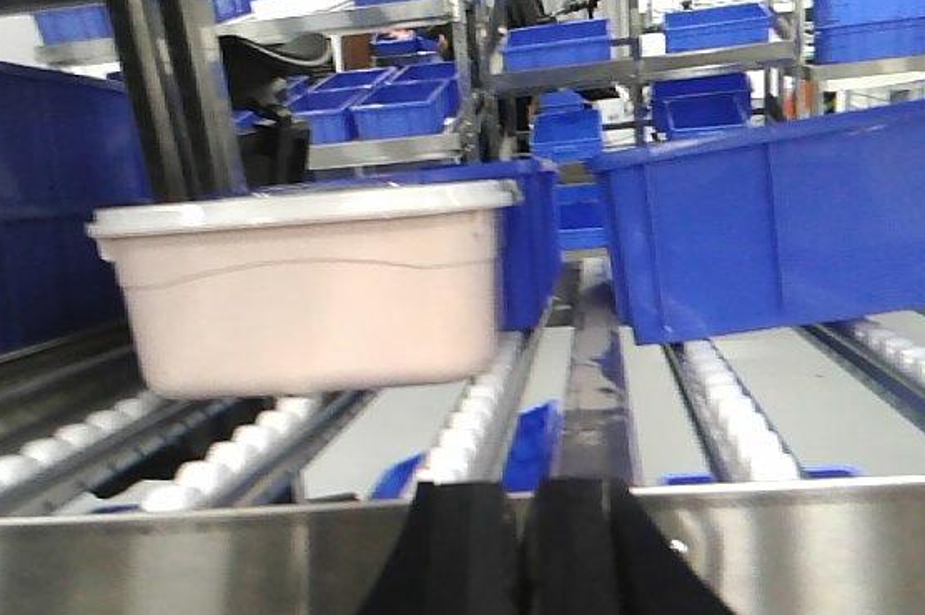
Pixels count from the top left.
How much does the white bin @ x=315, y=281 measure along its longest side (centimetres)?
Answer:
26.6
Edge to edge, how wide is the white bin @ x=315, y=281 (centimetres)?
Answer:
14.7
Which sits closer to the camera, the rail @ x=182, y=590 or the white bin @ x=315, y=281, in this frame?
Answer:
rail
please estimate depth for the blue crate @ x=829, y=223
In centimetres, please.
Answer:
66.7
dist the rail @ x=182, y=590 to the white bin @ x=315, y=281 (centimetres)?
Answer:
26.3
